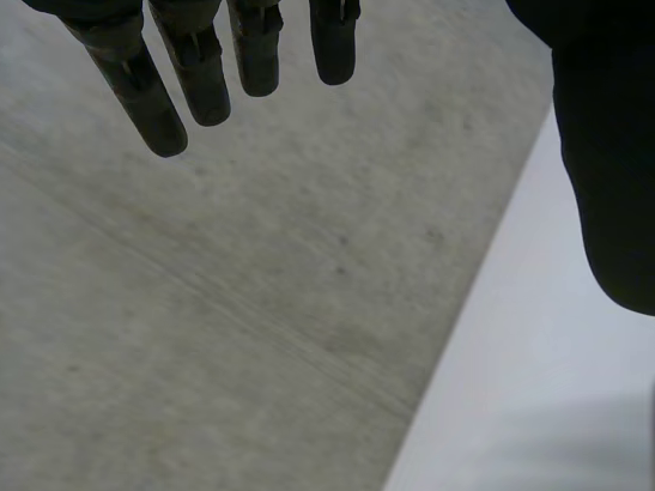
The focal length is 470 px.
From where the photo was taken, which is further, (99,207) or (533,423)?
(99,207)

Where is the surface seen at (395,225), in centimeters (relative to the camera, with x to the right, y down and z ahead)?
(8.7, -2.5, 59.6)

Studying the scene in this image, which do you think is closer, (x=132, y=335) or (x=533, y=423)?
(x=533, y=423)

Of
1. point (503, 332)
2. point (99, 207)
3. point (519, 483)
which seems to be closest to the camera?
point (519, 483)

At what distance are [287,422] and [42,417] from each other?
0.222 m

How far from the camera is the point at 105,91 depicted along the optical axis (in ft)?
1.875

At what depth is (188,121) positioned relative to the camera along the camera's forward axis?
584 millimetres

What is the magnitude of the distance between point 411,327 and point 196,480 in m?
0.275

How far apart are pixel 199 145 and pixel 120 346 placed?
25.0 cm

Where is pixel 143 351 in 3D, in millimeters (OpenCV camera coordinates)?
(-181, 105, 467)

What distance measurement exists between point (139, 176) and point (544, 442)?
47.6 centimetres

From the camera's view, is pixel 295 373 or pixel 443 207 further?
pixel 443 207

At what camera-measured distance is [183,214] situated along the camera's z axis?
53.4cm

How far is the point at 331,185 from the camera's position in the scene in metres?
0.597

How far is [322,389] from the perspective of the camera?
0.493 m

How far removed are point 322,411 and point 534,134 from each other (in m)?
0.536

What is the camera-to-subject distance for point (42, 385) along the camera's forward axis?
1.427 ft

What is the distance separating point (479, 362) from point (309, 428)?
184mm

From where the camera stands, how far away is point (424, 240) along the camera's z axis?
0.598 meters

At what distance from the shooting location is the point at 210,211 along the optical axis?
0.544m

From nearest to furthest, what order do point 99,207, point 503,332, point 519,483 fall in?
point 519,483 → point 503,332 → point 99,207

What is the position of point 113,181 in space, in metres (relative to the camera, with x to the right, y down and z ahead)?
(-0.236, -0.070, 0.530)

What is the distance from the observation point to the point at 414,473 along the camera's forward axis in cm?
41.6
